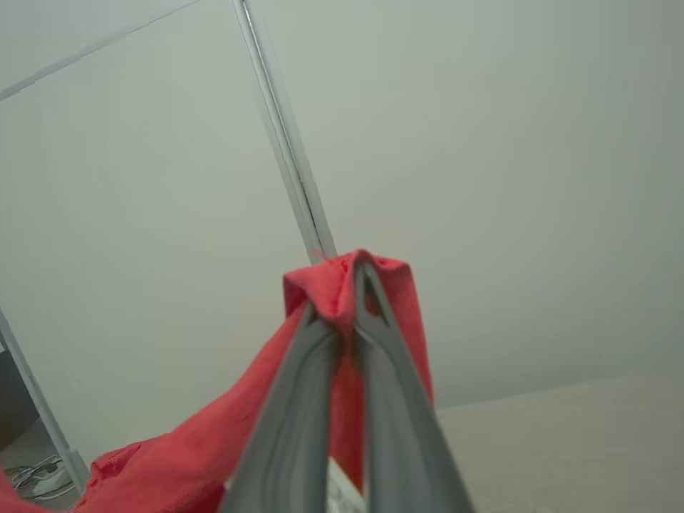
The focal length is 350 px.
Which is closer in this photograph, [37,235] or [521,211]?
[521,211]

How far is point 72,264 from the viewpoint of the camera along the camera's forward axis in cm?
97.5

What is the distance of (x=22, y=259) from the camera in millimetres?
1007

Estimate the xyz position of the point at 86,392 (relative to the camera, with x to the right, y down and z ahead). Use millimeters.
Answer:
(-789, 419, 1085)

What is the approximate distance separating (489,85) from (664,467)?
2.155 ft

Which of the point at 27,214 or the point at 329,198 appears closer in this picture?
the point at 329,198

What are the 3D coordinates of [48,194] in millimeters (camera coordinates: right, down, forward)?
(-786, -165, 935)

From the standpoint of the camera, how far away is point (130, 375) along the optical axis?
1.03 meters

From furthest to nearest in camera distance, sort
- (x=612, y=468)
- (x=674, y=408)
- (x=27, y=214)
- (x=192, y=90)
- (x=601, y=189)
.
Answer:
(x=27, y=214) → (x=192, y=90) → (x=601, y=189) → (x=674, y=408) → (x=612, y=468)

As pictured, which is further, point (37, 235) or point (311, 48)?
point (37, 235)

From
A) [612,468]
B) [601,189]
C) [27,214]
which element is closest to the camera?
[612,468]

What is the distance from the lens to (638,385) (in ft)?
1.55

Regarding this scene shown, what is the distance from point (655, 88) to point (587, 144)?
0.15 meters

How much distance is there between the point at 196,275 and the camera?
91.0 centimetres

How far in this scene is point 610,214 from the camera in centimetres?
68.9

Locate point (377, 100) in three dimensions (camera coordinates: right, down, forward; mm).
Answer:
(74, -329, 727)

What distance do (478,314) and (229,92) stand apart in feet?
2.47

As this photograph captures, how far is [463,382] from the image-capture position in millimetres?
847

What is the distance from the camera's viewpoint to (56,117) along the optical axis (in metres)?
0.88

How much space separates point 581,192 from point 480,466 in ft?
1.86

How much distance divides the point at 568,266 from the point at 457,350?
30.7cm

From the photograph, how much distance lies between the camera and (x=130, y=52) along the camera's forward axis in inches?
31.49

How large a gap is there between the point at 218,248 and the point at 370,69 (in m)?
0.54
